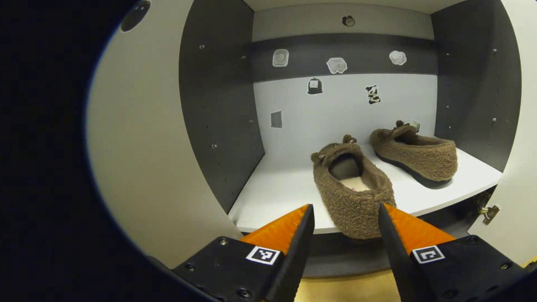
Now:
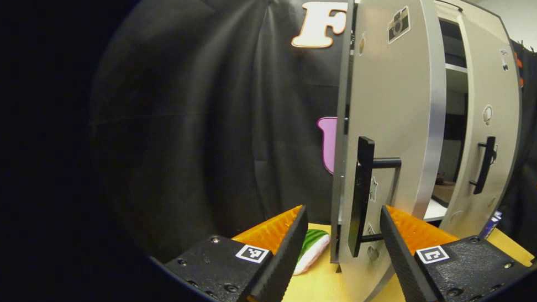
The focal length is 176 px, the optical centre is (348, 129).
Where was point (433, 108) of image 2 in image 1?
moved
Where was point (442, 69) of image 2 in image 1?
moved
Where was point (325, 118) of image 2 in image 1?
hidden
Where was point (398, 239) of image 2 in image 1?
on the gripper
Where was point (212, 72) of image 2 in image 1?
out of view
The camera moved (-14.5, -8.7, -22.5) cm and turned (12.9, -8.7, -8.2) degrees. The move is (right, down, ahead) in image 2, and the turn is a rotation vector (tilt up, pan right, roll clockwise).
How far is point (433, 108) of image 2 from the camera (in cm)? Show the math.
Same point in image 1: it moved, so can't triangulate
Estimated depth ≈ 10.7 cm
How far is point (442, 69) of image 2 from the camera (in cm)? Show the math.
Same point in image 1: it moved, so can't triangulate
Estimated depth ≈ 10.4 cm
